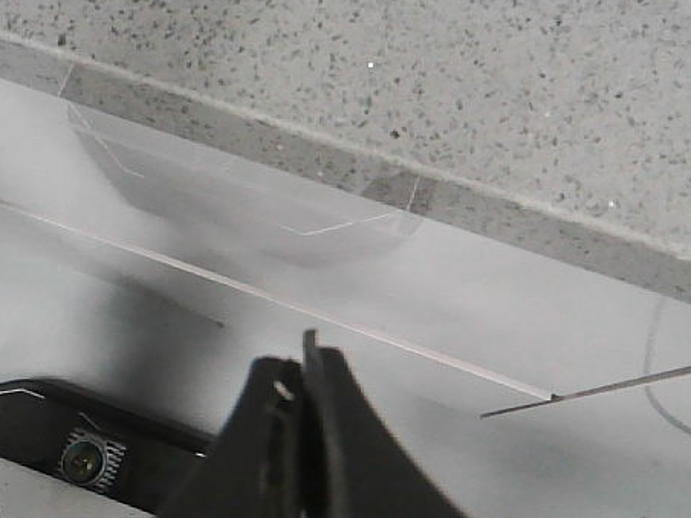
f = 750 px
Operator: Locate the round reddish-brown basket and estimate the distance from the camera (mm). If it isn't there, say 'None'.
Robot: None
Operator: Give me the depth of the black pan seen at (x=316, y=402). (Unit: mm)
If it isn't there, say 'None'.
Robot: None
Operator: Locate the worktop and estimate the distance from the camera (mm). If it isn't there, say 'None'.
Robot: (x=413, y=42), 238 millimetres
